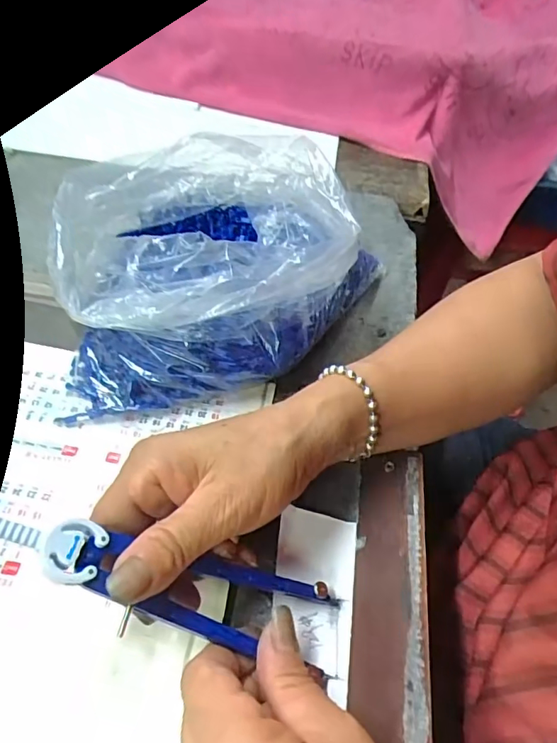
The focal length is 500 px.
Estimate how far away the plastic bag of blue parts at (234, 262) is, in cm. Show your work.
Edge pixels: (48, 273), (379, 273)
True size ≈ 23.1 cm
Size in the image = 379 - 48 = 331 px
Distance = focal length × true size / size in the image = 500 × 23.1 / 331 = 34.9 cm
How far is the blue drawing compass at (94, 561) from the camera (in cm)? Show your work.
Edge pixels: (51, 530), (338, 608)
True size ≈ 13.0 cm
Size in the image = √((338 - 51)² + (608 - 530)²) = 297 px
Distance = focal length × true size / size in the image = 500 × 13.0 / 297 = 21.9 cm
